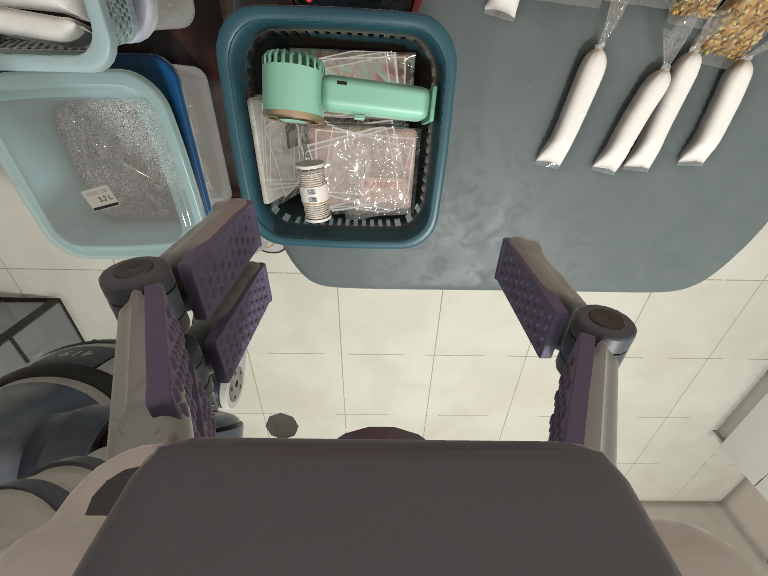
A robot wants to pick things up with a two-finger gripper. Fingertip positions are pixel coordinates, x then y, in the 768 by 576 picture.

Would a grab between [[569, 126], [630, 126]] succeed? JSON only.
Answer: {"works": false, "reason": "finger_hits_object"}

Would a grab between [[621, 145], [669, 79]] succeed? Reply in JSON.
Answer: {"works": false, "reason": "too_narrow"}

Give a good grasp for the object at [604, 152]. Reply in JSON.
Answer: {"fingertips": [[619, 91], [690, 97]]}

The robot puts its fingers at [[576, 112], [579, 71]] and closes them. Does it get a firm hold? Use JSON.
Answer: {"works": false, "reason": "too_narrow"}

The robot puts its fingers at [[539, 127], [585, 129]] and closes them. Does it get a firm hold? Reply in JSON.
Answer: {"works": true}

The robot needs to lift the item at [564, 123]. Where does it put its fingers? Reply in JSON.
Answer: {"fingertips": [[550, 109], [588, 115]]}

